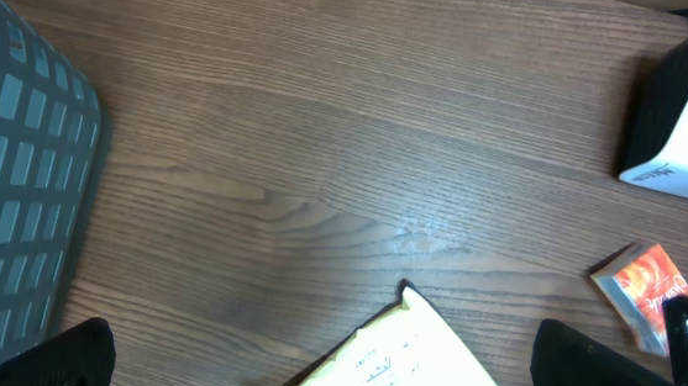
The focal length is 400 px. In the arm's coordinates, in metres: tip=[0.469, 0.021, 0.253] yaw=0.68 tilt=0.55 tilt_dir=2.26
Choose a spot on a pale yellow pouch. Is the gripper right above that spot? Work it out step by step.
Pale yellow pouch: at (415, 371)
Spot straight below the gripper: (315, 266)
Offset right in the picture ≈ 0.080 m
Offset up in the picture ≈ -0.080 m
Picture right, in the arm's axes = (cos(yaw), sin(yaw)) = (cos(0.68), sin(0.68)) = (0.778, 0.629)
Picture up, in the arm's axes = (-sin(yaw), cos(yaw)) = (-0.629, 0.778)
Move = offset right × picture right + offset up × picture up = 0.080 × (0.778, 0.629) + (-0.080) × (-0.629, 0.778) = (0.113, -0.012) m
Target = tip + move = (0.469, 0.021) + (0.113, -0.012) = (0.582, 0.009) m
Distance to move = √(0.113² + (-0.012)²) = 0.114 m
Lined up (within 0.02 m)? 0.114 ≥ 0.02, so no
